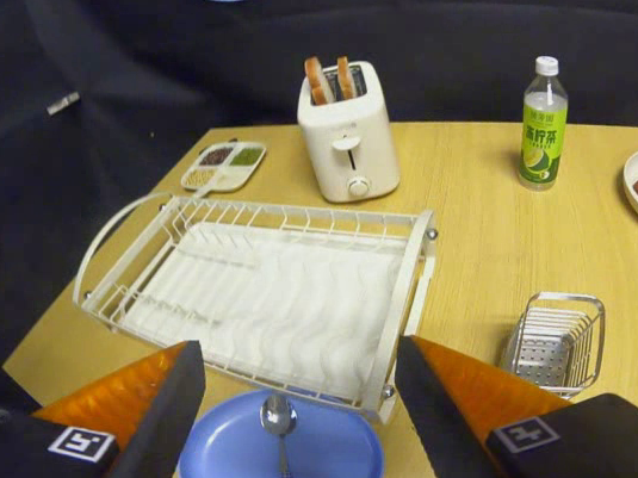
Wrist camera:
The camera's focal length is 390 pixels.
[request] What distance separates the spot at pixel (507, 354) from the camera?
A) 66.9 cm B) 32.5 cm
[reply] B)
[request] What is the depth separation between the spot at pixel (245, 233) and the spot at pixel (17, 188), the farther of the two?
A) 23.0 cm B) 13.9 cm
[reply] A)
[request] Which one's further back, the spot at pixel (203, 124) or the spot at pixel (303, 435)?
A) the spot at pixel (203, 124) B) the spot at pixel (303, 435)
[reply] A)
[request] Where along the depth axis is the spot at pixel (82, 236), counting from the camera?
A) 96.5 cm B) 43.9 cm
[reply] A)
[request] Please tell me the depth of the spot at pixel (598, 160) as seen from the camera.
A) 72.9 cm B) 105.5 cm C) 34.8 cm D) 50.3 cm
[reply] D)
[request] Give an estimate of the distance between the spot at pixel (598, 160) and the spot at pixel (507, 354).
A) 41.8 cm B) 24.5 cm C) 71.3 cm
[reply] A)
